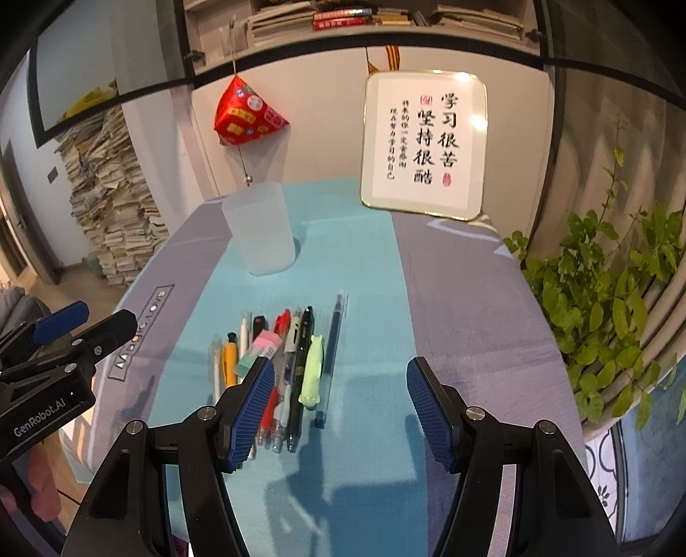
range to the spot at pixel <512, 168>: 0.601 m
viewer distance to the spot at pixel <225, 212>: 0.257 m
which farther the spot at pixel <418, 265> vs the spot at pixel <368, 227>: The spot at pixel <368, 227>
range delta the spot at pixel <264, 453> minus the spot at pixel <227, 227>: -0.262 m
